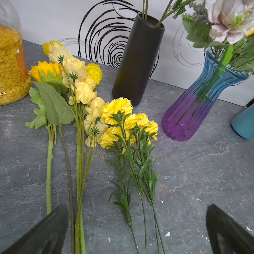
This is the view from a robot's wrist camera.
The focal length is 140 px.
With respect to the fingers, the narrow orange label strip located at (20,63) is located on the left.
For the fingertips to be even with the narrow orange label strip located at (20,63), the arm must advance 0.251 m.
